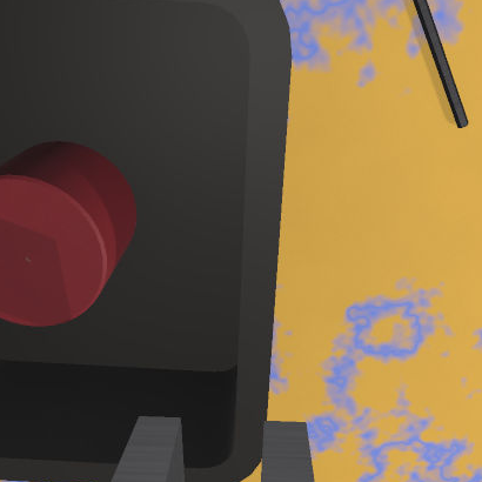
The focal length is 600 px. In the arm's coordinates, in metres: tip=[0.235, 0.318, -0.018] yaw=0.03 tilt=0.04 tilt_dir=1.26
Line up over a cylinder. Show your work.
Cylinder: pixel (40, 233)
Going straight down, the gripper lands at: (241, 305)
Offset right in the picture ≈ -0.045 m
Offset up in the picture ≈ 0.036 m
Picture right, in the arm's axes = (cos(yaw), sin(yaw)) = (cos(0.03), sin(0.03)) = (1.000, 0.030)
Picture up, in the arm's axes = (-sin(yaw), cos(yaw)) = (-0.030, 1.000)
Move = offset right * picture right + offset up * picture up = -0.045 * (1.000, 0.030) + 0.036 * (-0.030, 1.000) = (-0.046, 0.035) m
New position = tip + move = (0.235, 0.318) + (-0.046, 0.035) = (0.189, 0.353) m
Length of the move = sqrt((-0.046)^2 + 0.035^2) = 0.058 m
Already lined up (within 0.02 m)? 0.058 >= 0.02, so no
